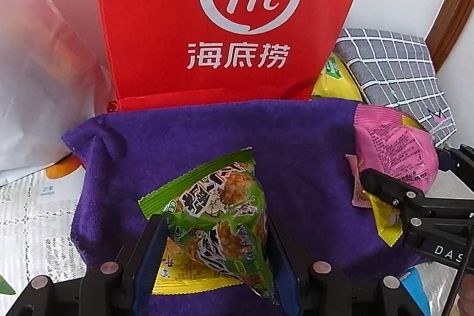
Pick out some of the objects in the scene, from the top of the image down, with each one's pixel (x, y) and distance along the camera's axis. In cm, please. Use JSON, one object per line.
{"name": "gray checkered cloth bag", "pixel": [390, 70], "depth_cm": 31.1}
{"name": "yellow snack packet", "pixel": [335, 80], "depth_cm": 28.5}

